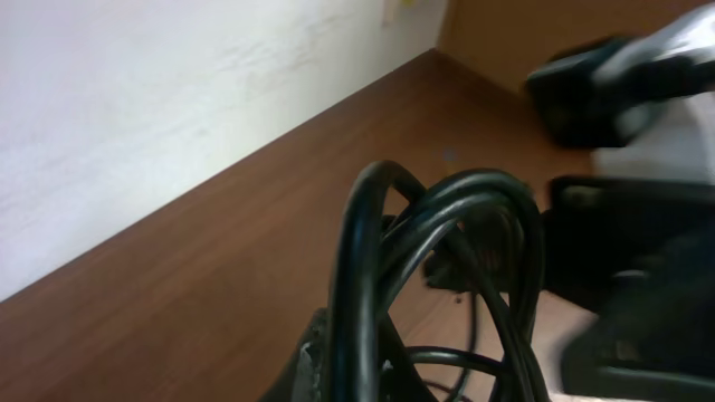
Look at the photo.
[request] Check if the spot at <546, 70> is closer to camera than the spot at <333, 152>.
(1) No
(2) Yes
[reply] 2
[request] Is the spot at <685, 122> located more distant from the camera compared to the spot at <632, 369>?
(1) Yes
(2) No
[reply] 1
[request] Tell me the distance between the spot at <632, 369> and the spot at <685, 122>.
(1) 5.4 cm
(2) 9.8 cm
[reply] 2
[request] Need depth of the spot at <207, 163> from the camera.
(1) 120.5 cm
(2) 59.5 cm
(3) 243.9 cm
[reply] 2
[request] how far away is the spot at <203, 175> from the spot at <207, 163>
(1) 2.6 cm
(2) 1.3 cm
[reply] 1
